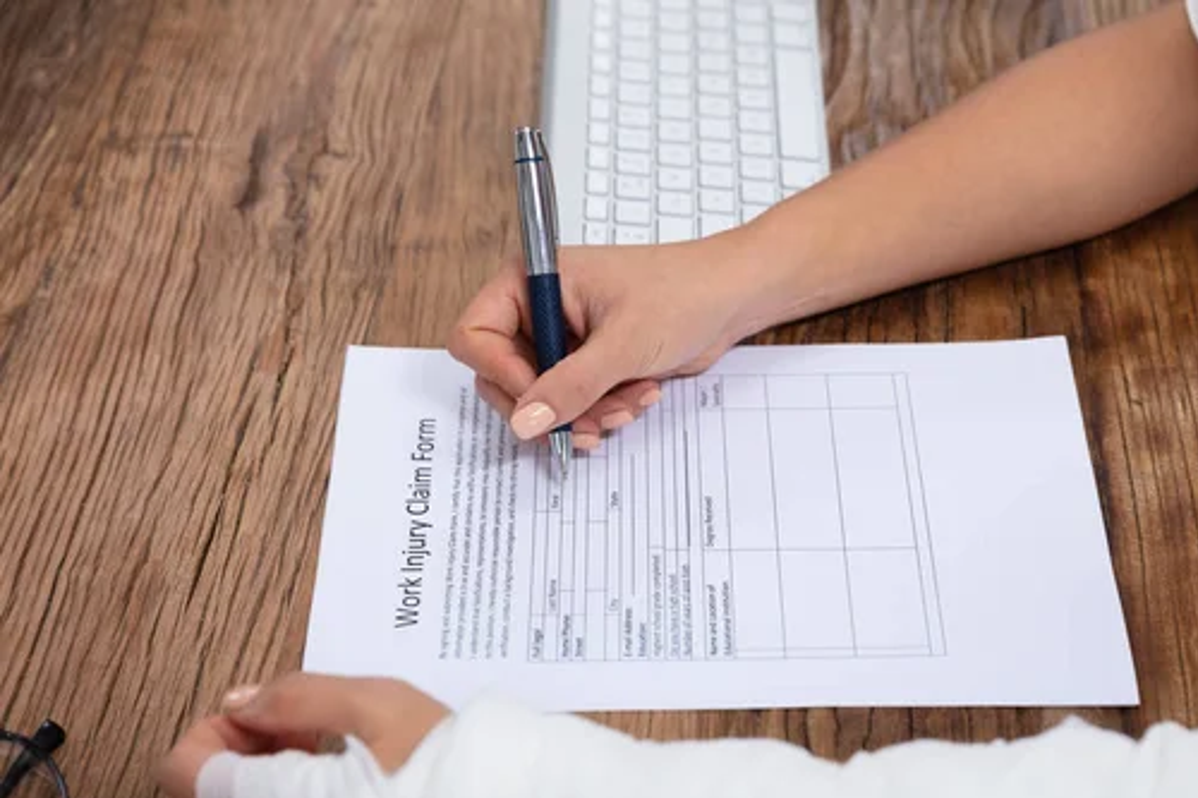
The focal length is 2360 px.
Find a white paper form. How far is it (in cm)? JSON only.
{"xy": [729, 540], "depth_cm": 86.5}
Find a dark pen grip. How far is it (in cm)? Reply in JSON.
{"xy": [547, 322], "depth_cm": 88.4}
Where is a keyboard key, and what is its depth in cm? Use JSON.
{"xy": [799, 104], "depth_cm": 102.6}
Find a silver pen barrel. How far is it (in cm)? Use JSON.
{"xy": [537, 202], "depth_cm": 88.9}
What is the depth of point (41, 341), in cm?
91.6
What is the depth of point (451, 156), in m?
0.990
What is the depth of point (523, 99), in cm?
101.7
